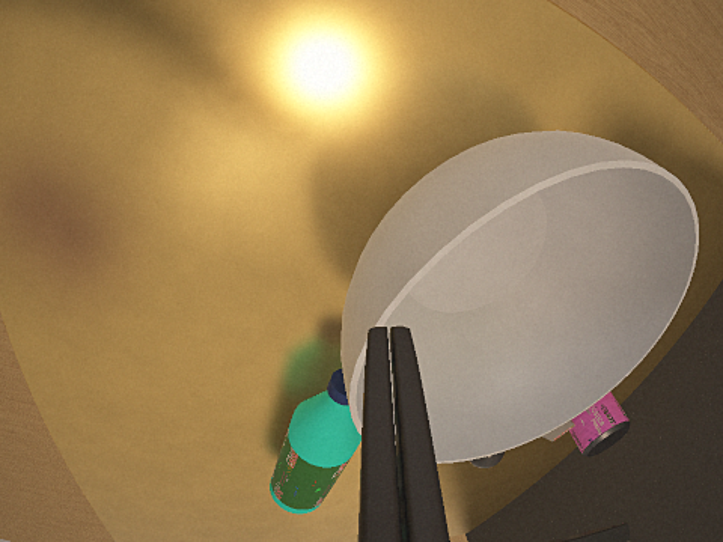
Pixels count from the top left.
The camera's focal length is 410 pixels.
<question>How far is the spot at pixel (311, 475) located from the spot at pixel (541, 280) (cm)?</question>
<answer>28 centimeters.</answer>
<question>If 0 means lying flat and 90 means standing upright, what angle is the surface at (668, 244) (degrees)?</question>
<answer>85°.</answer>
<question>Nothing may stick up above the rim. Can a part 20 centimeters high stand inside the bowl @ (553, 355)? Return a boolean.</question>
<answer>False</answer>
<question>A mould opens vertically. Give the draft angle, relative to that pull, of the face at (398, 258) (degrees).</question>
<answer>3°.</answer>
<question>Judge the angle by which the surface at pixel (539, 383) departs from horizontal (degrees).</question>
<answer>77°.</answer>
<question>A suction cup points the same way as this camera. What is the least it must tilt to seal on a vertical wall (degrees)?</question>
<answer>51°.</answer>
